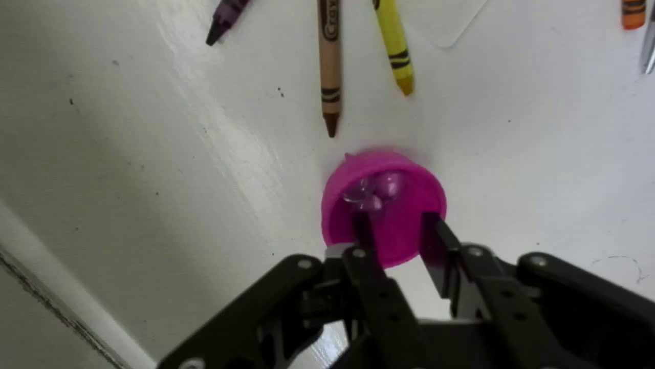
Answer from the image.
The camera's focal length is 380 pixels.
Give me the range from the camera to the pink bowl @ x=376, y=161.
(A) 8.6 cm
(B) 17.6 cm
(B) 17.6 cm

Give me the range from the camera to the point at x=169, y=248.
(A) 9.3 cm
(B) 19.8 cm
(B) 19.8 cm

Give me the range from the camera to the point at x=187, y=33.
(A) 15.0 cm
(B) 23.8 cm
(A) 15.0 cm

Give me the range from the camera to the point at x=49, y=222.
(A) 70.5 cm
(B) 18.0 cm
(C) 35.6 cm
(B) 18.0 cm

